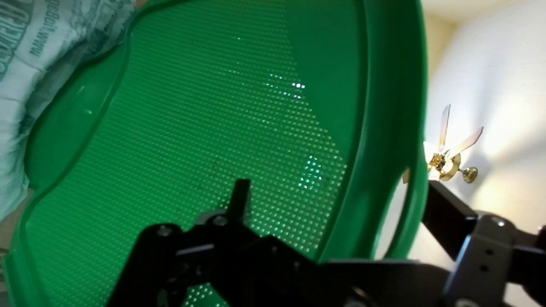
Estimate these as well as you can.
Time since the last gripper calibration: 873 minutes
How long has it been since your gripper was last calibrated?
873 minutes
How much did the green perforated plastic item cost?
I can't tell its price from a photo.
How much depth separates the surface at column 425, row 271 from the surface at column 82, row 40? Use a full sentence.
Along the viewing axis, the surface at column 82, row 40 lies beyond the surface at column 425, row 271 by 10.7 centimeters.
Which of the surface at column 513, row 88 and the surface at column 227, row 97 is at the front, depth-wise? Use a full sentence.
Comparing the surface at column 513, row 88 and the surface at column 227, row 97, the smaller distance from the camera belongs to the surface at column 227, row 97.
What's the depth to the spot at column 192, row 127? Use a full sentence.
Along the camera's viewing axis, the spot at column 192, row 127 is 20.4 centimeters out.
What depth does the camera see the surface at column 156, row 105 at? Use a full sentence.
The surface at column 156, row 105 has a depth from the camera of 21.7 centimeters.
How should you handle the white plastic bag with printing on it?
Grip it gently and lift slowly so the thin plastic doesn't tear.
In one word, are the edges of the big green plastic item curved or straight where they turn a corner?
Curved
